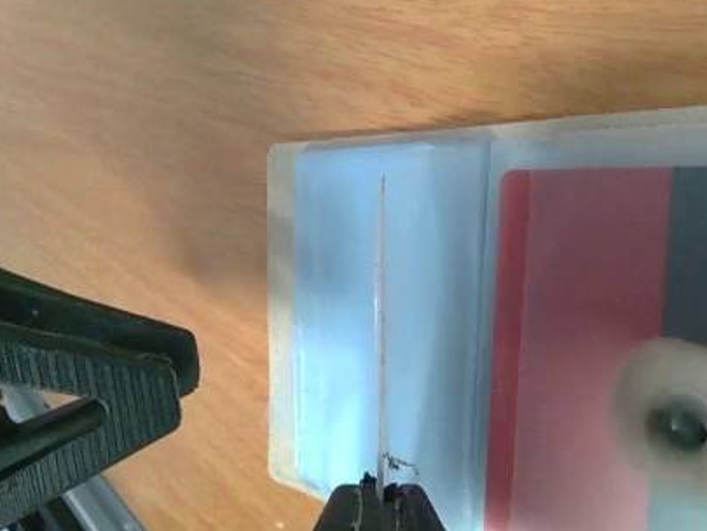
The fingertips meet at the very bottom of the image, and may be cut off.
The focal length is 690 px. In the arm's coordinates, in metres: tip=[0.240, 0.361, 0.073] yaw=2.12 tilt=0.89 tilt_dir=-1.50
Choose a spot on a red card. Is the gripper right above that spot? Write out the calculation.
Red card: pixel (606, 371)
Spot straight below the gripper: (595, 435)
Gap right in the picture ≈ 0.001 m
Gap up in the picture ≈ 0.013 m
Picture right, in the arm's axes = (cos(yaw), sin(yaw)) = (cos(2.12), sin(2.12)) = (-0.522, 0.853)
Picture up, in the arm's axes = (-sin(yaw), cos(yaw)) = (-0.853, -0.522)
Move = gap right × picture right + gap up × picture up = 0.001 × (-0.522, 0.853) + 0.013 × (-0.853, -0.522) = (-0.012, -0.006) m
Goal = tip + move = (0.240, 0.361) + (-0.012, -0.006) = (0.228, 0.355) m
Length of the move = √((-0.012)² + (-0.006)²) = 0.013 m
Lined up (within 0.02 m)? 0.013 < 0.02, so yes
